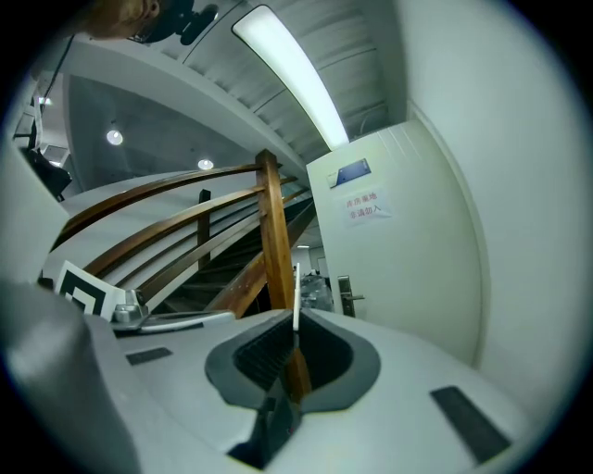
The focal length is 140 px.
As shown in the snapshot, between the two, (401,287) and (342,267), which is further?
(342,267)

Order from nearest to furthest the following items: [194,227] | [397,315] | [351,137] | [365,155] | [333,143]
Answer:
[397,315] < [365,155] < [333,143] < [351,137] < [194,227]

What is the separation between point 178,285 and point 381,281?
1.941 meters

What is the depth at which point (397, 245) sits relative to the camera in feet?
2.069

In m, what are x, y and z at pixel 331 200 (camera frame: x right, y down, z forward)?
(0.216, -0.241, 0.865)

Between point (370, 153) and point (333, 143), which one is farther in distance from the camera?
point (333, 143)

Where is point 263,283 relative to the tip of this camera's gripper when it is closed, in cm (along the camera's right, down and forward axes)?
(-22.6, 26.2, 81.7)

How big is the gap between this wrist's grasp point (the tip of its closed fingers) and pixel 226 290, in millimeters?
743

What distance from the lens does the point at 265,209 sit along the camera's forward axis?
102.8cm

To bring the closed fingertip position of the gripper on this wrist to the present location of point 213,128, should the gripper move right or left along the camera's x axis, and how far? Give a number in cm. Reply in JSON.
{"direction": "left", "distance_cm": 61.6}

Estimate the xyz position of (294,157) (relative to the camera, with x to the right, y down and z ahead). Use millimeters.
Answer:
(-36, -875, 1400)

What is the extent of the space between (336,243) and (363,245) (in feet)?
0.529

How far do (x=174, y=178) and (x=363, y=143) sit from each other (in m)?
1.061

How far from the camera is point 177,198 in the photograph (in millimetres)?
1509

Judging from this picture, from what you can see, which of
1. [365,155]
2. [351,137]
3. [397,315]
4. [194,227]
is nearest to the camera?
[397,315]

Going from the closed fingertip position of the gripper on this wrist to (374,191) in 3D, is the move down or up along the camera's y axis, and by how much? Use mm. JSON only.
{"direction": "up", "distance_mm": 317}

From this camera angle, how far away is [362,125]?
1.083 m

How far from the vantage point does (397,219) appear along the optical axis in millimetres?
633

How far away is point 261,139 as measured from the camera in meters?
1.015

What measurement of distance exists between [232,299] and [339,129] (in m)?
1.409

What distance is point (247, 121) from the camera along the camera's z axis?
2.760 ft

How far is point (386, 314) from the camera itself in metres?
0.628

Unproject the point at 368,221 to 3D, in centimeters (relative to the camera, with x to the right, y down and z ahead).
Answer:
(39.2, -9.1, 72.5)

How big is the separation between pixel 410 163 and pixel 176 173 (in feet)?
8.282

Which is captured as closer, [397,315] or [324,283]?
[397,315]

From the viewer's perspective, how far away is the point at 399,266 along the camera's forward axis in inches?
24.23

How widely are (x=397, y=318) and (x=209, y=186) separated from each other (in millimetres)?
2654
